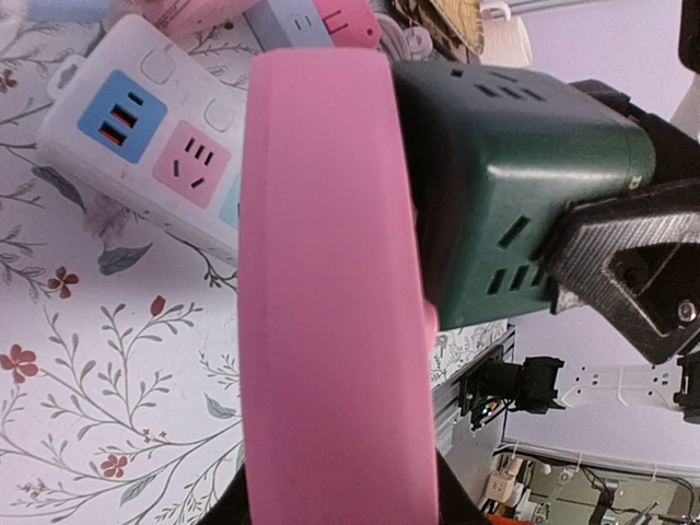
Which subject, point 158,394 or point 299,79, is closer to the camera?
point 299,79

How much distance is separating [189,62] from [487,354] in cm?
61.2

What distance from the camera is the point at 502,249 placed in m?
0.07

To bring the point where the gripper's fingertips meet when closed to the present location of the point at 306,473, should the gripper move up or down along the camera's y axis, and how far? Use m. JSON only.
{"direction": "up", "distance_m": 0.020}

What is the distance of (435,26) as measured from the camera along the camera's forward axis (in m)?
0.41

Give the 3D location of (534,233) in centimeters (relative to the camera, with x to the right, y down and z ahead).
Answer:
(3.8, -0.5, 6.8)

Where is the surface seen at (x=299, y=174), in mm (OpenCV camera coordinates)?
(-8, -14, 63)

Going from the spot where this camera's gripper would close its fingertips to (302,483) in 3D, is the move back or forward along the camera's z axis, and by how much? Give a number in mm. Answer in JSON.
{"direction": "back", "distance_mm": 45}

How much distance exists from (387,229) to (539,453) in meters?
0.88

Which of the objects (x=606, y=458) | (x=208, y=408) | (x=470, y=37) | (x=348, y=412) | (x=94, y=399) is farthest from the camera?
(x=606, y=458)

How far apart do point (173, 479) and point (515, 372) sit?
1.707ft

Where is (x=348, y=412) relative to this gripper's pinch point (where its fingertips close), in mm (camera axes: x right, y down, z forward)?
(0, -29, -42)

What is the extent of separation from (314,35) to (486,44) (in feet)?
1.46

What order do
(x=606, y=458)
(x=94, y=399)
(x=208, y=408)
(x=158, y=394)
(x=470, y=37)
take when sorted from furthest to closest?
(x=606, y=458) → (x=470, y=37) → (x=208, y=408) → (x=158, y=394) → (x=94, y=399)

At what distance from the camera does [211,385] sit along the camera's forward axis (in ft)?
0.69

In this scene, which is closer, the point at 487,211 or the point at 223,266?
the point at 487,211

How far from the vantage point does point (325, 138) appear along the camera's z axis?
0.07 meters

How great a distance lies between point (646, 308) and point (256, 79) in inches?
4.56

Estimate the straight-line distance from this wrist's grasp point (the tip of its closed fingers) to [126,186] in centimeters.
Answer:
13.6

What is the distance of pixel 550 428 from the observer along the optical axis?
2.273ft

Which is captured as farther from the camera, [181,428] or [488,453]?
[488,453]

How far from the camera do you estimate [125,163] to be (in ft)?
0.46

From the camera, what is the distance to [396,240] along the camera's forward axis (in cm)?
6.0

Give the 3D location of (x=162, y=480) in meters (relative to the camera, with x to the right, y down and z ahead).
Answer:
(-0.111, 0.134, 0.178)

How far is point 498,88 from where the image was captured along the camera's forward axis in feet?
0.24

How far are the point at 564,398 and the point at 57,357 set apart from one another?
1.852 feet

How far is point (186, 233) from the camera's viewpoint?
176mm
